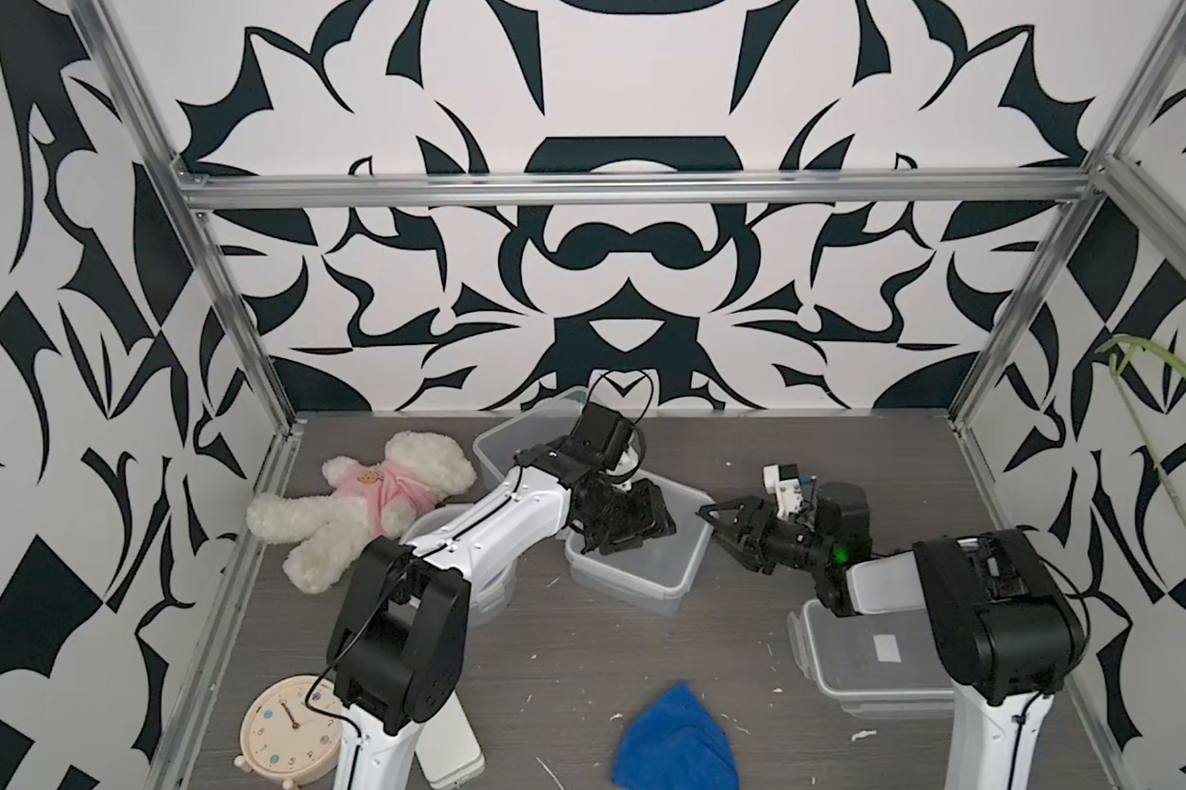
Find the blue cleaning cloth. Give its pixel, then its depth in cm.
(673, 754), 83.2 cm
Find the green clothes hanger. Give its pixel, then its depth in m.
(1118, 369), 0.886 m
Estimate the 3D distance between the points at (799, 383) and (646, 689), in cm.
61.7
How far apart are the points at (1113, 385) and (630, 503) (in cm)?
62.4
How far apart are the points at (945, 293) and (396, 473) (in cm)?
87.0
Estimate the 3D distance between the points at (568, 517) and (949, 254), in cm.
73.8
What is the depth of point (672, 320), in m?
1.13
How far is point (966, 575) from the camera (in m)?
0.60
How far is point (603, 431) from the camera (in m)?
0.78
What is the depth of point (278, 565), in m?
0.93
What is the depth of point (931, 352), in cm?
116.6
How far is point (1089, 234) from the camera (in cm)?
97.7
